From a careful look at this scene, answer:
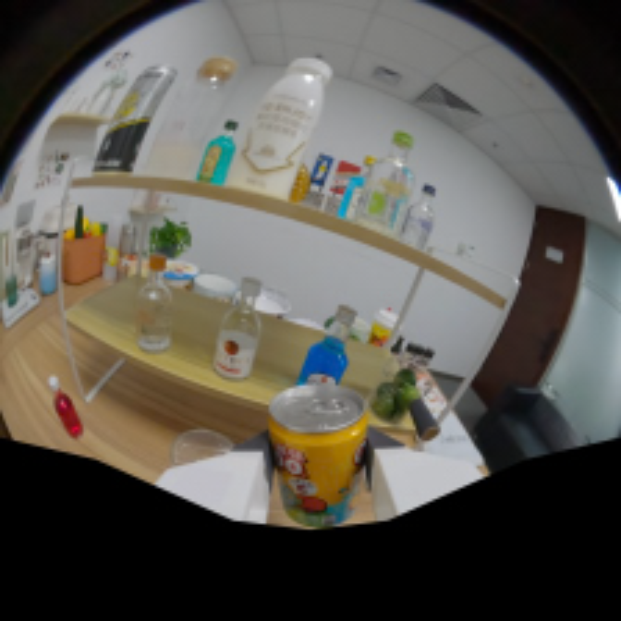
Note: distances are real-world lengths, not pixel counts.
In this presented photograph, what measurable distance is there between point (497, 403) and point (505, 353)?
3.638 ft

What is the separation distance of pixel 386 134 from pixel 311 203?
3.127 ft

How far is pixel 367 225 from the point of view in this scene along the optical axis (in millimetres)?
170

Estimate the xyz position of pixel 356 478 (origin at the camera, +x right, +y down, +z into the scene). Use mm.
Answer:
(24, 87, 103)

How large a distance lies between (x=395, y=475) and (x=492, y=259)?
276.8 cm

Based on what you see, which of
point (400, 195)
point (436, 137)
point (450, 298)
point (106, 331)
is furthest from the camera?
point (450, 298)

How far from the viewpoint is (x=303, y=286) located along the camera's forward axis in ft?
6.793

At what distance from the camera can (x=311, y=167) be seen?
1.706 m

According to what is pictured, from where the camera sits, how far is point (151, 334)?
19.7 centimetres

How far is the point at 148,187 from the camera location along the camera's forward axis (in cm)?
13.6

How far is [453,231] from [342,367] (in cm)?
228.0

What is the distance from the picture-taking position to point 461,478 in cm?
5.7

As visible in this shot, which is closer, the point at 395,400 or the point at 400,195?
the point at 400,195

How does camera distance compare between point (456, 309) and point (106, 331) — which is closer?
point (106, 331)

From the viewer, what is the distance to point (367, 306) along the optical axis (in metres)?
2.150

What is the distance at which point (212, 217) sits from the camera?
1.820 m

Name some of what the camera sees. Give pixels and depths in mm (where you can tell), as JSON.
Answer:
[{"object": "table", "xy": [131, 417], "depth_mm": 266}, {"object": "yellow drink can", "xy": [320, 469], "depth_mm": 92}, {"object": "clear cup", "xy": [203, 447]}]

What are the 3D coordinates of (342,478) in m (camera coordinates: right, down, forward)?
(0.015, 0.080, 0.096)
